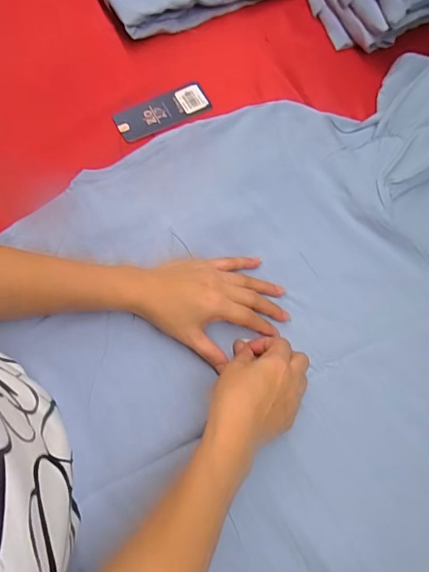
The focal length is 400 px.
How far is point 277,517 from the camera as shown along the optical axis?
0.396 metres

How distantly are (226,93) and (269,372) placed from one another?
15.42 inches

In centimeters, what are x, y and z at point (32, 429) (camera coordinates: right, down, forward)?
(-13.8, 10.7, 29.0)

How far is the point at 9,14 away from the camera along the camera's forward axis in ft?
1.731

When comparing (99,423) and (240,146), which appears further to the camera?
(240,146)

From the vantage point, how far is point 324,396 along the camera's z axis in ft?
1.415

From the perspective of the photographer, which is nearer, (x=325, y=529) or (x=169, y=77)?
(x=325, y=529)

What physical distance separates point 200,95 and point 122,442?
41.6 centimetres

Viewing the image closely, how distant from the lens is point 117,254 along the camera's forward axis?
442mm

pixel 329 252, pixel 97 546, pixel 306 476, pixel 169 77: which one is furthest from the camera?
pixel 169 77

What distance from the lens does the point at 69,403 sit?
39.2 cm

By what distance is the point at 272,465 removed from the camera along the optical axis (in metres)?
0.411

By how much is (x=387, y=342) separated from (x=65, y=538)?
35.7 centimetres

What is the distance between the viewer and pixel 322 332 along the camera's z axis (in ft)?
1.477

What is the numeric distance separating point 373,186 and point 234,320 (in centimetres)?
23.0

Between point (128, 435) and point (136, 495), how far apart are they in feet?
0.181

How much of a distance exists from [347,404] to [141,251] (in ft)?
0.893

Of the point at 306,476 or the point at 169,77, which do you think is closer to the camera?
the point at 306,476

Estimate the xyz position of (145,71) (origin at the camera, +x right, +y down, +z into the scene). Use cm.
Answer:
(-9.1, -27.5, 50.6)

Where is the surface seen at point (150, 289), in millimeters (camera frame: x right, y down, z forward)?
(-65, 4, 391)

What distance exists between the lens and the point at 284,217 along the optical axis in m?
0.469

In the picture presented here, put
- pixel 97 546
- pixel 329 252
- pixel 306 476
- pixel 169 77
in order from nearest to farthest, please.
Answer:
1. pixel 97 546
2. pixel 306 476
3. pixel 329 252
4. pixel 169 77

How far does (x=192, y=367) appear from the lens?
0.407m
